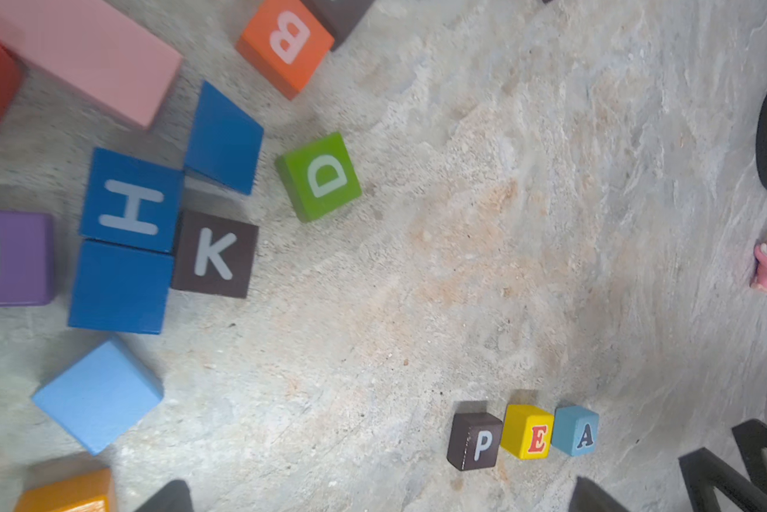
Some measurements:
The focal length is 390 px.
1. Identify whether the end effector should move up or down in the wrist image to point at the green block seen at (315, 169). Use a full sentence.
In this camera frame, the fingers aim at the green block seen at (315, 169) once they move up.
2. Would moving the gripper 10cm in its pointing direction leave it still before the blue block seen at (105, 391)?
Nope
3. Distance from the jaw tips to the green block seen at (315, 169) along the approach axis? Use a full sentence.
Projected onto the approach axis, the distance from the fingertips to the green block seen at (315, 169) comes to 10.9cm.
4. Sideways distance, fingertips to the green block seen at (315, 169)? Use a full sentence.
To be in line with the green block seen at (315, 169), the fingertips should slide 3.0cm to the left.
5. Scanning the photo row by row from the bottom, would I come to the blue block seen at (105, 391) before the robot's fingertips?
Nope.
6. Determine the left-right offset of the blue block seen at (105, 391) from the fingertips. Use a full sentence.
The lateral offset of the blue block seen at (105, 391) from the gripper fingertips is 10.1cm to the left.
